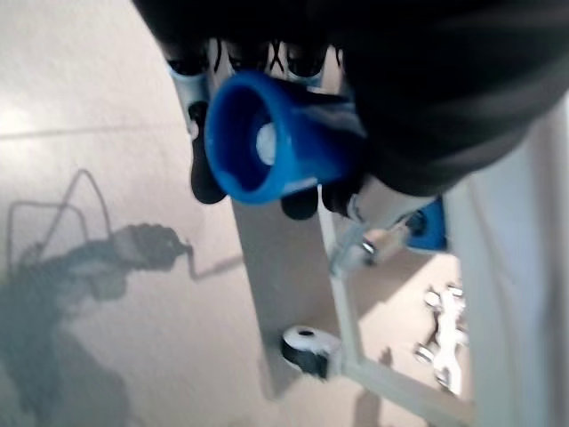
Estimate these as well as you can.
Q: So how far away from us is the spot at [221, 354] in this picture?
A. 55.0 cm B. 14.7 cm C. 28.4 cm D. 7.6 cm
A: A.
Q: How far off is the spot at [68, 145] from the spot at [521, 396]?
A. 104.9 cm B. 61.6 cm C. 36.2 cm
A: B.
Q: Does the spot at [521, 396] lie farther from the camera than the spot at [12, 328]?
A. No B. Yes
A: A.
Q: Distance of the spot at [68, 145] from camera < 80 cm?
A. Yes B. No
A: A.
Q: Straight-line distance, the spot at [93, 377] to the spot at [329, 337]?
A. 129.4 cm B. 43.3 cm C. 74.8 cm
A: B.
